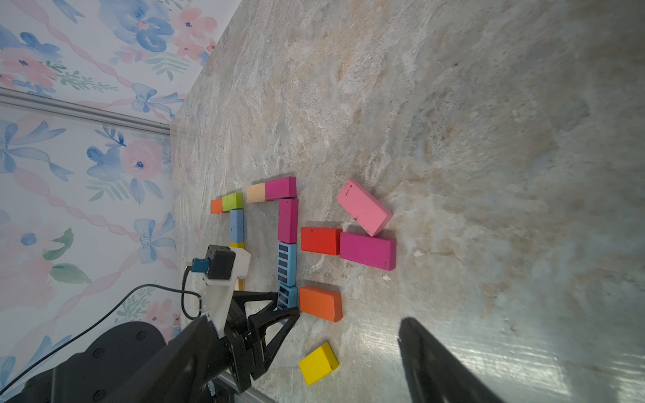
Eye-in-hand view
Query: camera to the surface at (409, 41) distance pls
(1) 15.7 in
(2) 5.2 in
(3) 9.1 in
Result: (3)
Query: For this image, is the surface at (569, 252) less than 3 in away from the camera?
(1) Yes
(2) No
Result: (2)
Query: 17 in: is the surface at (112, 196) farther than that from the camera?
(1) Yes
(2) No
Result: (1)
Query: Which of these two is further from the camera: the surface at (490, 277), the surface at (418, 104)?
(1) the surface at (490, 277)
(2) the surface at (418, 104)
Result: (2)
